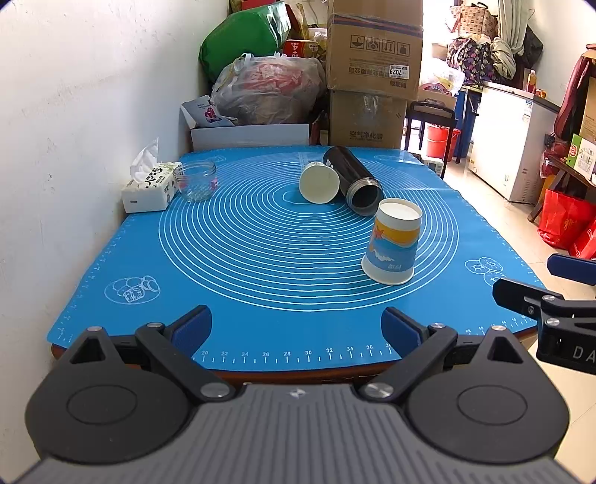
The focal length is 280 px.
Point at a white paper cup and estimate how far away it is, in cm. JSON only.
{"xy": [387, 261], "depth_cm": 29.8}
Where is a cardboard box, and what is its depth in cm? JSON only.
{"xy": [373, 39], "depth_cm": 56.2}
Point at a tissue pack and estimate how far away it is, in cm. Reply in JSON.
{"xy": [154, 194], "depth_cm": 43.2}
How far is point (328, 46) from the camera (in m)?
0.612
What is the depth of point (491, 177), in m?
1.749
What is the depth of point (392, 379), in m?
0.063
